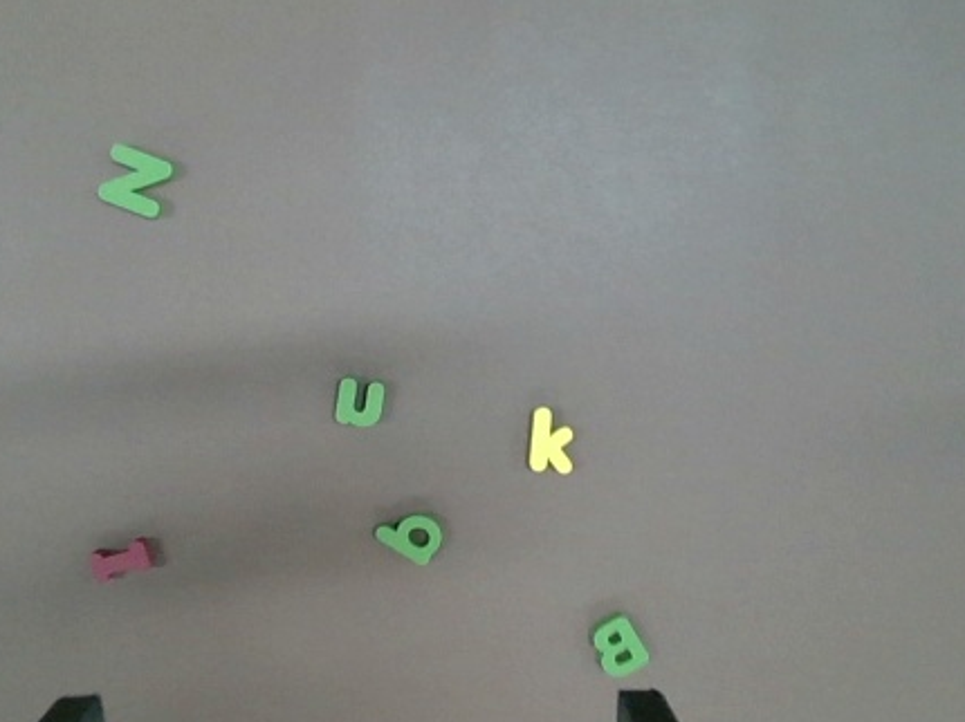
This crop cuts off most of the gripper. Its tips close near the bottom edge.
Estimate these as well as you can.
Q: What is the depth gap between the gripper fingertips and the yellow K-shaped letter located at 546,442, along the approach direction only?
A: 29.0 centimetres
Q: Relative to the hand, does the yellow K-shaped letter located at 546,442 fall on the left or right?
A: right
